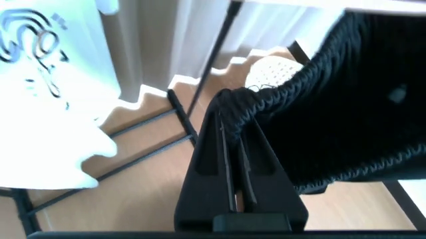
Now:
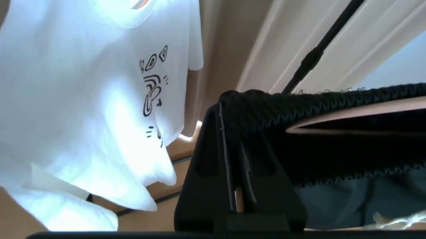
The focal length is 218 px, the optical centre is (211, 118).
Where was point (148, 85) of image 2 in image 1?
[25, 27]
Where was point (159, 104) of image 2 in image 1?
[64, 59]
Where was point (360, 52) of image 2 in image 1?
out of view
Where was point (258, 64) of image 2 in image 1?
[196, 12]
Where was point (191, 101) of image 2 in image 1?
[121, 60]
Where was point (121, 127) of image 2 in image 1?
out of view
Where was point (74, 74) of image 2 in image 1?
out of view
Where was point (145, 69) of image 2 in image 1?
out of view
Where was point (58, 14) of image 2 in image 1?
out of view
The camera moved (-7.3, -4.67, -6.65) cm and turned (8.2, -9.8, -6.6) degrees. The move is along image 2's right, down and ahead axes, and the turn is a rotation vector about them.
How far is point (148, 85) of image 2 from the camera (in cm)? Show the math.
Match in image 1: (25, 27)
Lens distortion: small
Without the rotation = (25, 27) rotated by (-8.2, 9.8, 6.6) degrees = (96, 54)
Shift in x = 96 - 148 = -52 px
Pixels from centre = 96 - 211 = -115 px
Depth = (focal length * move right - pixels from centre * move ahead) / shift = (218 * (-7.3) - (-115) * (-6.65)) / (-52) = (-1591.4 - 764.75) / (-52) = -2356.15 / (-52) = 45.3 cm
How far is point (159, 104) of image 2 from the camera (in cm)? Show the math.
Match in image 1: (64, 59)
Lens distortion: small
Without the rotation = (64, 59) rotated by (-8.2, 9.8, 6.6) degrees = (121, 83)
Shift in x = 121 - 159 = -38 px
Pixels from centre = 121 - 211 = -90 px
Depth = (focal length * move right - pixels from centre * move ahead) / shift = (218 * (-7.3) - (-90) * (-6.65)) / (-38) = (-1591.4 - 598.5) / (-38) = -2189.9 / (-38) = 57.6 cm
